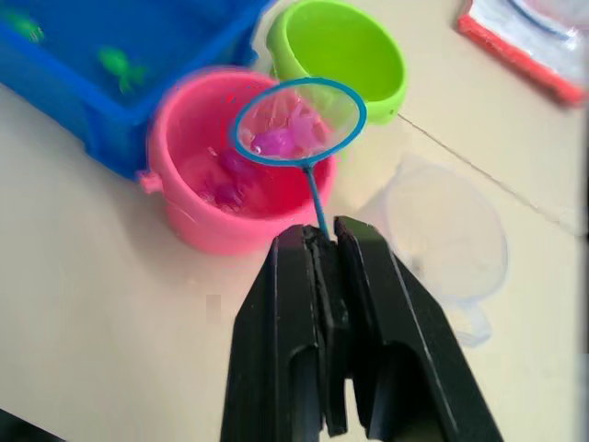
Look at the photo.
Prompt: Tell me: the spot at pixel column 12, row 177 or the spot at pixel column 449, row 342, which is nearer the camera?
Response: The spot at pixel column 449, row 342.

Prompt: Give the pixel coordinates of a pink fish.
Response: column 277, row 140

Prompt: How far is the spot at pixel column 7, row 345 from me, looking through this camera? Report lengths in centimeters. Roughly is fine. Spell it out.
Response: Nineteen centimetres.

